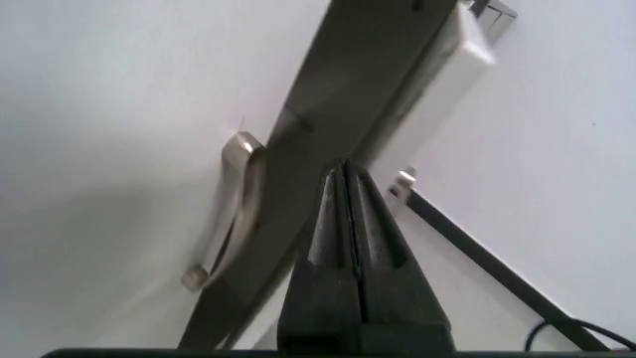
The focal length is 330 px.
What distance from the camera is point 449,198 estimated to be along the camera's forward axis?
2.614 feet
